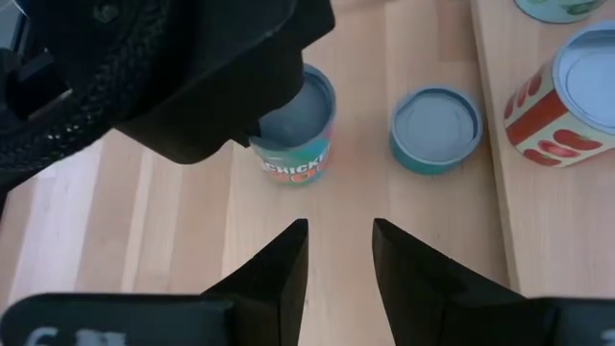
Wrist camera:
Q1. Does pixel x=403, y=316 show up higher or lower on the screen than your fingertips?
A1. lower

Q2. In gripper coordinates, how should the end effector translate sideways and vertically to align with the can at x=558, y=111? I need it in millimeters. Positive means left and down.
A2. -121, -32

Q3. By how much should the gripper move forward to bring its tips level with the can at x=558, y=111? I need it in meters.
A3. 0.069

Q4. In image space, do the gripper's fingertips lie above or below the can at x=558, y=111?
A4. below

